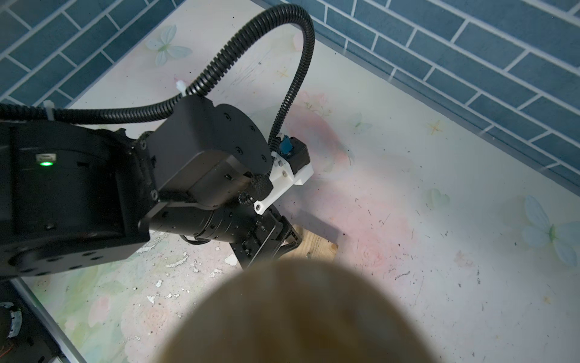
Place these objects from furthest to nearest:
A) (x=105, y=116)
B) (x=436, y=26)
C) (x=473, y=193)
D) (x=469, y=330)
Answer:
(x=473, y=193) → (x=436, y=26) → (x=469, y=330) → (x=105, y=116)

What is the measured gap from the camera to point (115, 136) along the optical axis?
0.136 m

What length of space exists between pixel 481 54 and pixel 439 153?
15.7 centimetres

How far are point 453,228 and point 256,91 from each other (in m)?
0.458

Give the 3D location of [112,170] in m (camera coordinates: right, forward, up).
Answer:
(-0.121, 0.136, 0.011)

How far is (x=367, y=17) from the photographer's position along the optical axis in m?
0.403

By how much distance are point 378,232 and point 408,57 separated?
332 mm

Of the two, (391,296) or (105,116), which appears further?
(391,296)

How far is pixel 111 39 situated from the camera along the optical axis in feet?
1.619

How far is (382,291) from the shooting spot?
13.29 inches

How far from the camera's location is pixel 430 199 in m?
0.374

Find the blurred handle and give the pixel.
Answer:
(291, 314)

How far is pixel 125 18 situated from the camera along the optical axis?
0.494 meters

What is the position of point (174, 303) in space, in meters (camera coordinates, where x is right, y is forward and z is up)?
(-0.200, 0.342, -0.180)

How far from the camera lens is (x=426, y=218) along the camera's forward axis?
0.366 metres

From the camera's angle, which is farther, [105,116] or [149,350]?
[149,350]

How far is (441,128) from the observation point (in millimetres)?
408

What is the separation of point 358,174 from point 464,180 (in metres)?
0.196
